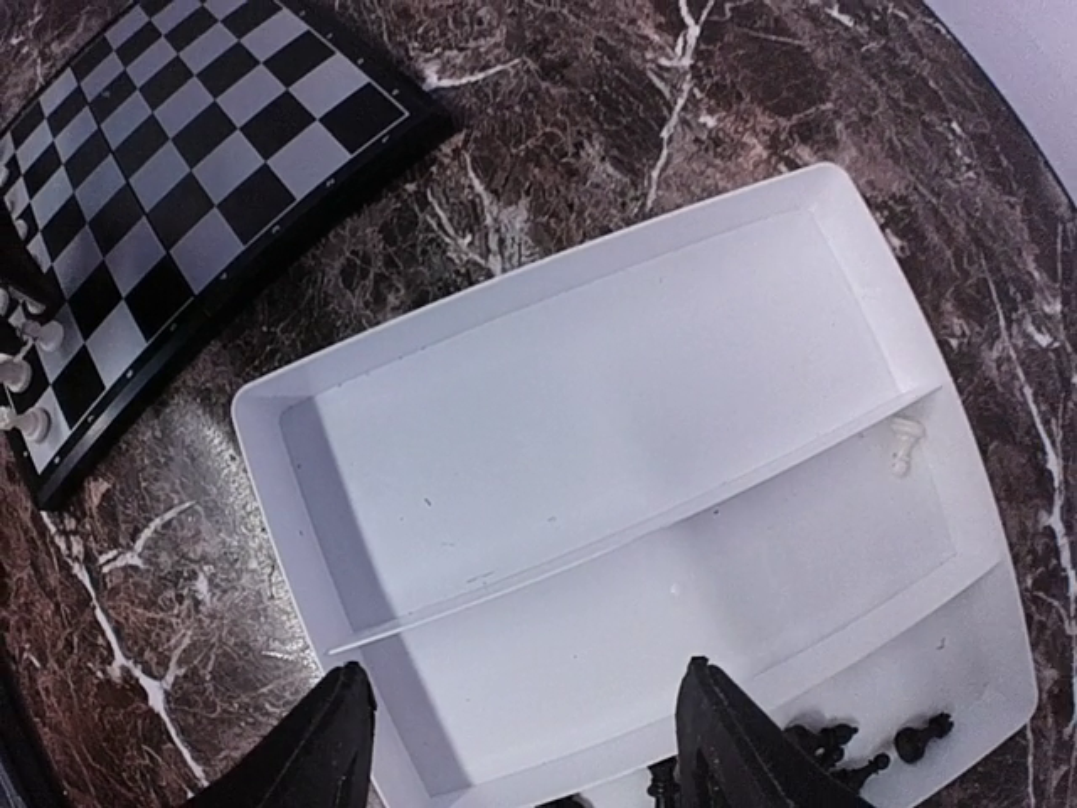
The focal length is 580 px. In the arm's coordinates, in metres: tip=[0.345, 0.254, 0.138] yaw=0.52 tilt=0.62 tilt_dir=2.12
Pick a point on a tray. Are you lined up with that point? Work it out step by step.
Tray: pixel (603, 467)
Spot straight below the gripper: (533, 595)
Gap right in the image ~ 0.027 m
Gap up in the image ~ 0.050 m
Image right, in the arm's axes = (cos(yaw), sin(yaw)) = (cos(0.52), sin(0.52)) = (0.868, 0.497)
Image up, in the arm's axes = (-sin(yaw), cos(yaw)) = (-0.497, 0.868)
Move = gap right * image right + gap up * image up = 0.027 * (0.868, 0.497) + 0.050 * (-0.497, 0.868) = (-0.001, 0.057) m
Goal = tip + move = (0.345, 0.254) + (-0.001, 0.057) = (0.344, 0.311) m
Length of the move = sqrt((-0.001)**2 + 0.057**2) = 0.057 m
Lined up (within 0.02 m)? 0.057 >= 0.02, so no
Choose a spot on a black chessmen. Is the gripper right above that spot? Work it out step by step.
Black chessmen: pixel (911, 741)
Spot straight below the gripper: (533, 595)
Gap right in the image ~ 0.168 m
Gap up in the image ~ -0.080 m
Image right, in the arm's axes = (cos(yaw), sin(yaw)) = (cos(0.52), sin(0.52)) = (0.868, 0.497)
Image up, in the arm's axes = (-sin(yaw), cos(yaw)) = (-0.497, 0.868)
Move = gap right * image right + gap up * image up = 0.168 * (0.868, 0.497) + (-0.080) * (-0.497, 0.868) = (0.186, 0.014) m
Goal = tip + move = (0.345, 0.254) + (0.186, 0.014) = (0.531, 0.268) m
Length of the move = sqrt(0.186**2 + 0.014**2) = 0.187 m
Lined up (within 0.02 m)? 0.187 >= 0.02, so no
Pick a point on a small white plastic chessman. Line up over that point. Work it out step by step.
Small white plastic chessman: pixel (911, 430)
Spot straight below the gripper: (533, 595)
Gap right in the image ~ 0.164 m
Gap up in the image ~ 0.061 m
Image right, in the arm's axes = (cos(yaw), sin(yaw)) = (cos(0.52), sin(0.52)) = (0.868, 0.497)
Image up, in the arm's axes = (-sin(yaw), cos(yaw)) = (-0.497, 0.868)
Move = gap right * image right + gap up * image up = 0.164 * (0.868, 0.497) + 0.061 * (-0.497, 0.868) = (0.112, 0.134) m
Goal = tip + move = (0.345, 0.254) + (0.112, 0.134) = (0.457, 0.388) m
Length of the move = sqrt(0.112**2 + 0.134**2) = 0.175 m
Lined up to begin with (within 0.02 m)? 0.175 >= 0.02, so no
